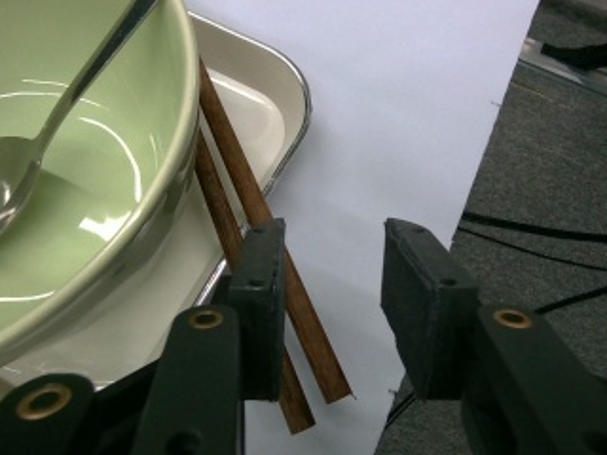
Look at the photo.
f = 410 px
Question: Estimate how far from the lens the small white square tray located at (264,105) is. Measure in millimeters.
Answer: About 160 millimeters from the camera.

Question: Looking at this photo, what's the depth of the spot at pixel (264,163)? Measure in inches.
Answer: Depth: 6.0 inches.

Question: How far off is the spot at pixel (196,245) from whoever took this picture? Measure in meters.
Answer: About 0.139 meters.

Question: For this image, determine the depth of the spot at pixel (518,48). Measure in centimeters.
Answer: Maybe 18.7 centimeters.

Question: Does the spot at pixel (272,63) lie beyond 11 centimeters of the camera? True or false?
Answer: True.

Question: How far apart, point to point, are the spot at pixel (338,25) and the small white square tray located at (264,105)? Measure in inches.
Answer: Estimated: 2.2 inches.

